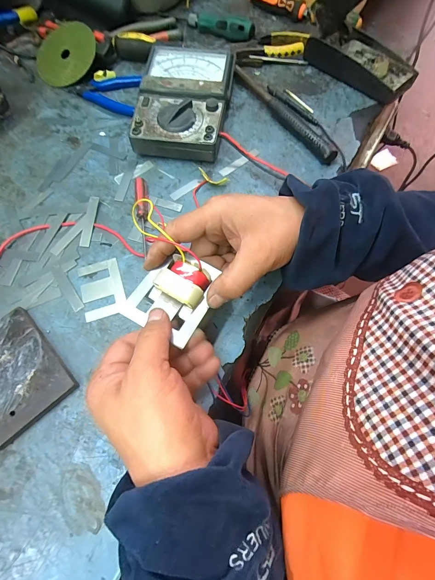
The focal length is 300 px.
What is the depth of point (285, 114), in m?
0.41
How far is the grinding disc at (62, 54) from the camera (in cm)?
46.0
